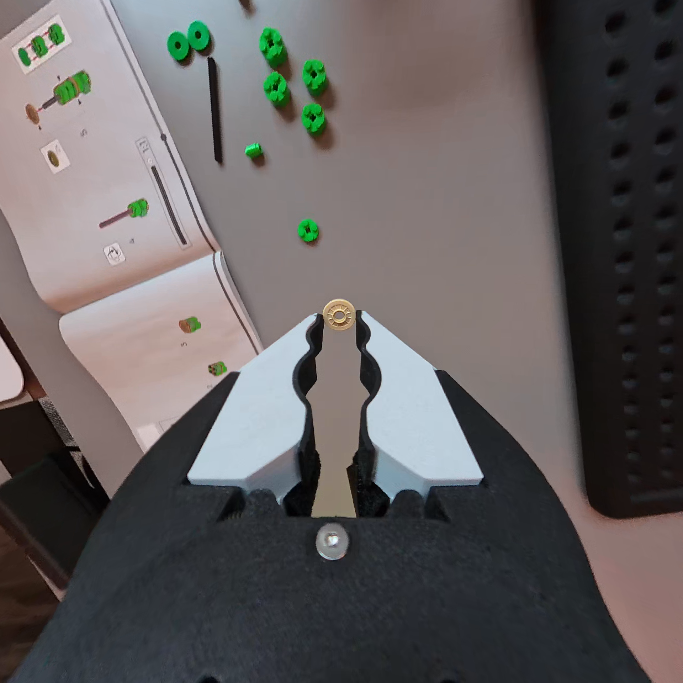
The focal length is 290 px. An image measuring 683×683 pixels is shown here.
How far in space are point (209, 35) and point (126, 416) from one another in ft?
1.095

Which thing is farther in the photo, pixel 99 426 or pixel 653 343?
pixel 99 426

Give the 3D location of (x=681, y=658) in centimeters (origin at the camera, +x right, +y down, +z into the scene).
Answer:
(35.7, 33.3, 30.1)

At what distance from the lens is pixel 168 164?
0.739 feet

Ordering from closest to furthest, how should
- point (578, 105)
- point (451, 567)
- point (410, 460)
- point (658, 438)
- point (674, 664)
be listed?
point (451, 567), point (410, 460), point (578, 105), point (658, 438), point (674, 664)

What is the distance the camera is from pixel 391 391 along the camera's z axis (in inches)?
3.41

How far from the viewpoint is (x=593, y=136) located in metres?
0.174

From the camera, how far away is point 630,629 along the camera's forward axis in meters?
0.299

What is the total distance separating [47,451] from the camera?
0.327m

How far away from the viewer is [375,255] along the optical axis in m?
0.228

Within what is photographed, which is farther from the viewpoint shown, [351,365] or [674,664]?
[674,664]

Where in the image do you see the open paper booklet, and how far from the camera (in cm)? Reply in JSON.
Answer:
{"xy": [111, 177], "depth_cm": 23.3}

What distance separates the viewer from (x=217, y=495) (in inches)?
2.40

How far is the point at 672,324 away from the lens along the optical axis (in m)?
0.197

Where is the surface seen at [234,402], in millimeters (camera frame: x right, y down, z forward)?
(-31, 18, 83)

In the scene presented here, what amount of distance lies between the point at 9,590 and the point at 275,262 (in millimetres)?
2762

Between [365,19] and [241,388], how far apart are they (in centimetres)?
25.0

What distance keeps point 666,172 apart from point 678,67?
5.3 centimetres
